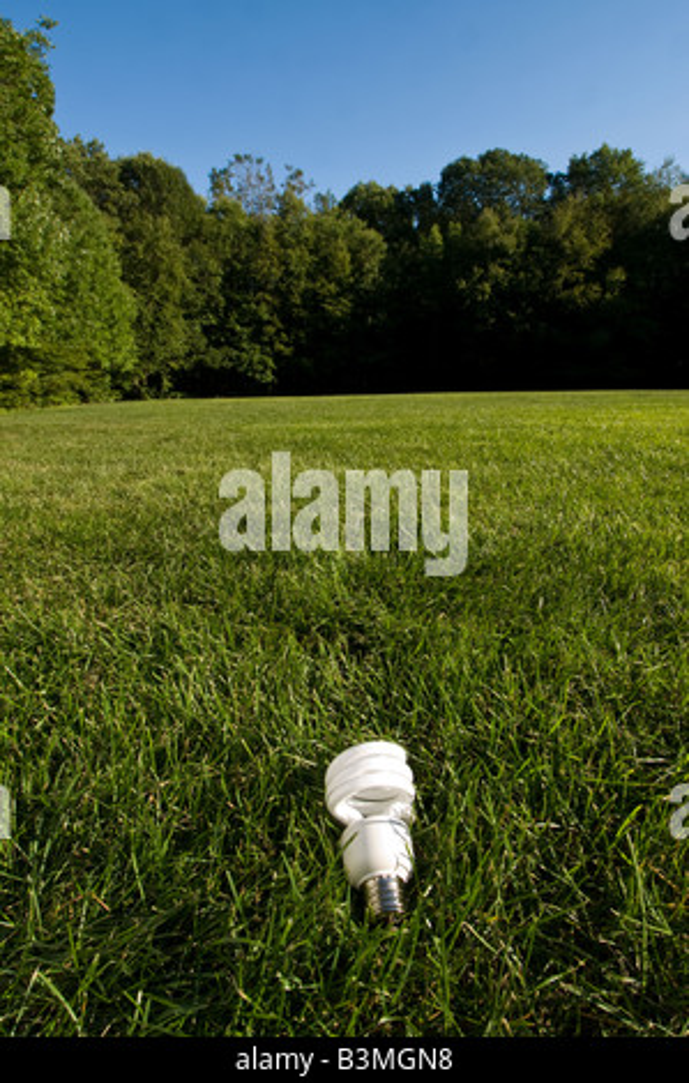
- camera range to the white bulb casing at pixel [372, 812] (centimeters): 41.1
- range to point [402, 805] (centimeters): 41.0
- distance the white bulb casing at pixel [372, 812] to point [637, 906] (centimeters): 16.7
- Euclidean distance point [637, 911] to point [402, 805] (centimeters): 15.3
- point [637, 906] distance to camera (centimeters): 40.1
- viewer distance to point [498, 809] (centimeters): 41.4
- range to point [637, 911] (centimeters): 40.0
